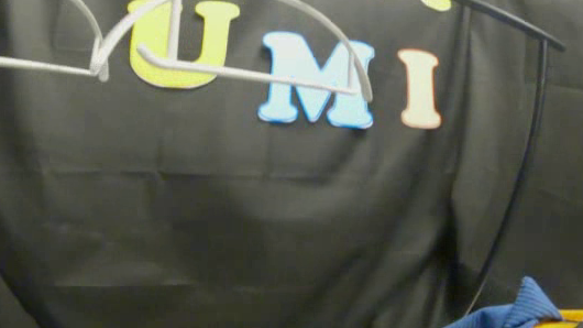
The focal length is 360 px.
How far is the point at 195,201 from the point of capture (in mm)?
971

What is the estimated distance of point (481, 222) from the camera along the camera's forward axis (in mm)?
1151

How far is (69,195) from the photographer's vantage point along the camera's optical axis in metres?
0.877

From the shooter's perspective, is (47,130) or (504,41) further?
(504,41)

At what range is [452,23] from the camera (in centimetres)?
111.1

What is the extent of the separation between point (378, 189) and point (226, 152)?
0.510 meters

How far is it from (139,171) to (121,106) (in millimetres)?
219

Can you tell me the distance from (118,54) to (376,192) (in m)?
0.931

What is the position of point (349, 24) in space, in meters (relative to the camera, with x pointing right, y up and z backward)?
(0.193, 0.495, -1.022)

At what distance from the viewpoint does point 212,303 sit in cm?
102.3

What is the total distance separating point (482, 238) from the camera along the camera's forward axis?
1.156 metres

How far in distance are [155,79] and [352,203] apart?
730 mm

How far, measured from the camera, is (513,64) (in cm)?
117.3

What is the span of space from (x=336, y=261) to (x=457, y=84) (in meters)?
0.832

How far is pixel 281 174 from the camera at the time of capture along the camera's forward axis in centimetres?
101.6

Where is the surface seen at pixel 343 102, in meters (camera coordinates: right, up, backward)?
(0.160, 0.208, -1.035)

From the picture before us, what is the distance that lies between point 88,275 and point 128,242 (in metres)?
0.198

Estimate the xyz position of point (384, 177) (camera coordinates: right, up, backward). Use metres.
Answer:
(0.306, -0.049, -1.122)

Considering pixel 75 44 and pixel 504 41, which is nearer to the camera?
pixel 75 44

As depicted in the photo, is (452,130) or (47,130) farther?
(452,130)

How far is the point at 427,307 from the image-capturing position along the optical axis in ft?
4.242
